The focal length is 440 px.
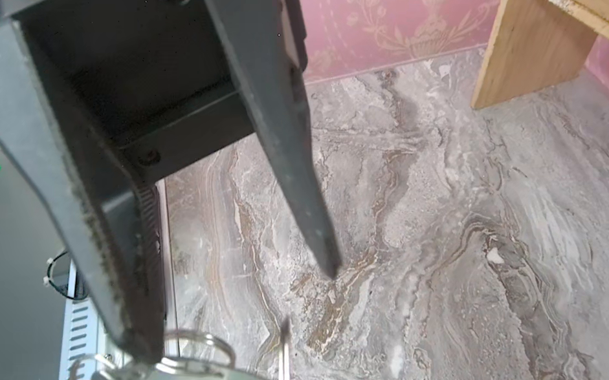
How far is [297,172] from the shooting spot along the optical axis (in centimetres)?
8.7

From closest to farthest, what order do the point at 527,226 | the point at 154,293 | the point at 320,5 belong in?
1. the point at 154,293
2. the point at 527,226
3. the point at 320,5

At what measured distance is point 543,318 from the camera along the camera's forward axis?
0.49 meters

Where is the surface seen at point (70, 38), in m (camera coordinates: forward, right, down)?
(0.111, -0.062, -0.037)

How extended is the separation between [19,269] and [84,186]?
57.2cm

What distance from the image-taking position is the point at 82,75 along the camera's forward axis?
0.12 metres

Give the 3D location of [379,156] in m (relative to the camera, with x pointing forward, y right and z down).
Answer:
(0.656, 0.111, -0.047)

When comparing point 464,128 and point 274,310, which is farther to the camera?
point 464,128

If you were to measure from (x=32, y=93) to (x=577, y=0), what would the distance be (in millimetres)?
565

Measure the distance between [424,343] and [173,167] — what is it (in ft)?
1.33

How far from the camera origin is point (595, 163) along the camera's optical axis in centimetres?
63.1

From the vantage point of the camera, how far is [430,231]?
57.0 centimetres

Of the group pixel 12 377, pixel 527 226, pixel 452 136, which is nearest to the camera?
pixel 12 377

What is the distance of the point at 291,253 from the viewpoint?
21.89 inches

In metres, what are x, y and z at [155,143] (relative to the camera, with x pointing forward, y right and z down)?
(0.144, -0.050, -0.015)

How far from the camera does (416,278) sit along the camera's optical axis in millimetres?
529

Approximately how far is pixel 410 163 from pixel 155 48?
1.818 feet

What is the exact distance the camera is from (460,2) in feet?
2.68

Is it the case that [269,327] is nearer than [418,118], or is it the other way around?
[269,327]

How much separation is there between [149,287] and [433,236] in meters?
0.51

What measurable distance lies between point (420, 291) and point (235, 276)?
0.725 feet

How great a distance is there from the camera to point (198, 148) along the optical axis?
152mm

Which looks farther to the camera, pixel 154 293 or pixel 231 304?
pixel 231 304
